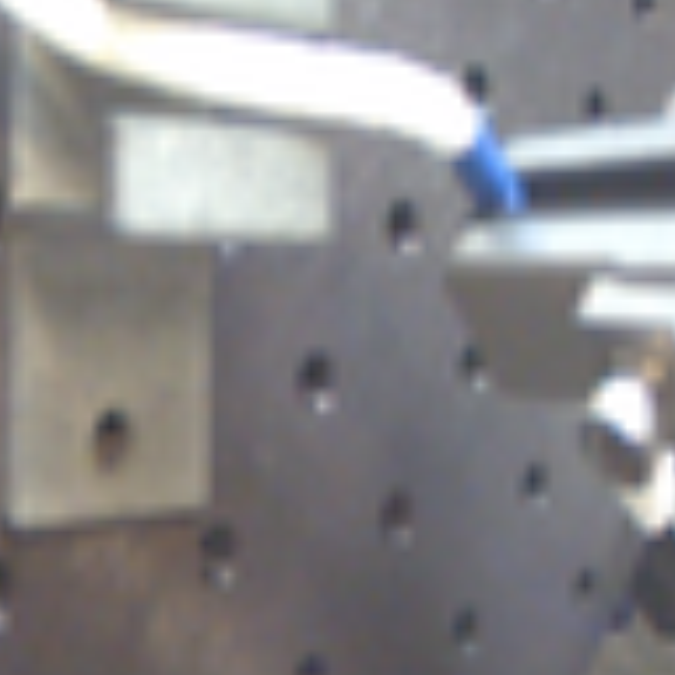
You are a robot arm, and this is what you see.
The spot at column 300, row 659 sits 162 millimetres from the camera.
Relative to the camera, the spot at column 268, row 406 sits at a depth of 156 millimetres.
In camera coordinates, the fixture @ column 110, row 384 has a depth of 135 millimetres.
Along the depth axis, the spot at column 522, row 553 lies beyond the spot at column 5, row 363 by 67 millimetres.
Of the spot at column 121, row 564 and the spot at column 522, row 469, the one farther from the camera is the spot at column 522, row 469.
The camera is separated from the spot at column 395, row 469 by 173 millimetres.
